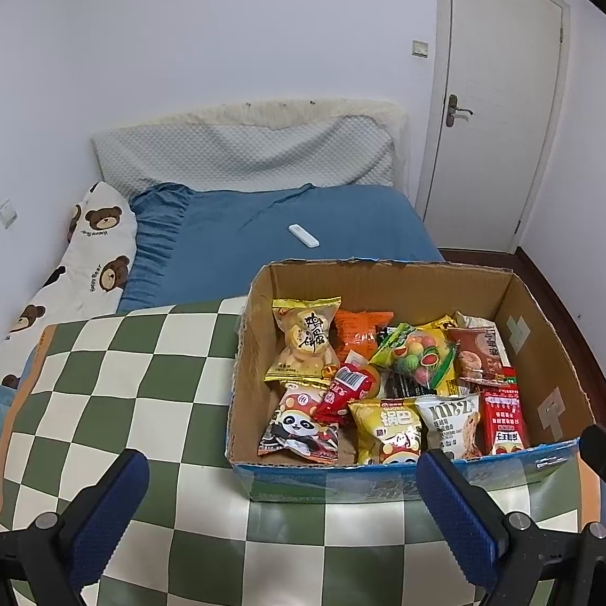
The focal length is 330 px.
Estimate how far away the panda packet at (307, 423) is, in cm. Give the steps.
Actual span ~ 6.6 cm
Edge pixels: (272, 418), (336, 427)
Span in pixels = sqrt((336 - 272)**2 + (427 - 418)**2) = 65 px
Distance = focal length * actual span / span in pixels = 330 * 6.6 / 65 = 33.5 cm
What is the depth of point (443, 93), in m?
1.084
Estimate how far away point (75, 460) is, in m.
0.332
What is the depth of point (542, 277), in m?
1.619
